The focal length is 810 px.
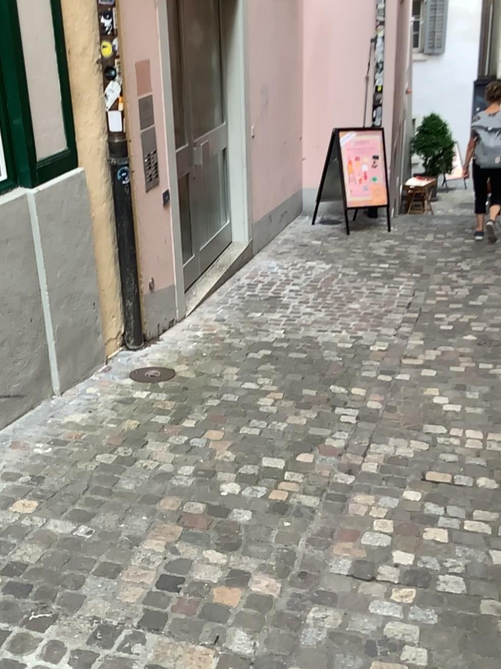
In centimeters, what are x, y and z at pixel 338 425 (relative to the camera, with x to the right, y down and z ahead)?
(42, 44, 396)

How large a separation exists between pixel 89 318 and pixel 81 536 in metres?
1.81

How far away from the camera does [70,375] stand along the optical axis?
169 inches

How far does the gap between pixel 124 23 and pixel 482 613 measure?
347 cm

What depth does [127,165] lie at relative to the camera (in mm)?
4648

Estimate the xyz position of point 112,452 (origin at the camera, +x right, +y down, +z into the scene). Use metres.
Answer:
(-0.61, 0.52, 3.55)

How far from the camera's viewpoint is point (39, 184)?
3851 millimetres

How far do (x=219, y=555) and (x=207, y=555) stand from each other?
0.13ft

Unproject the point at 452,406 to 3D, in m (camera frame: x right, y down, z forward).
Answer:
(1.04, 0.37, 4.23)

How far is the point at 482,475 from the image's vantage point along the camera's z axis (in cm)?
345

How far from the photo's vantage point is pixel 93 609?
246 centimetres

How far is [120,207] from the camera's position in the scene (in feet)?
15.3

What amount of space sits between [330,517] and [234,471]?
0.52 meters

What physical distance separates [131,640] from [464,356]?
3216mm

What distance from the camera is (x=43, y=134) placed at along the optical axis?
3882 millimetres

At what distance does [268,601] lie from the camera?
254cm

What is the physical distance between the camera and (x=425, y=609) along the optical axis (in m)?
2.53
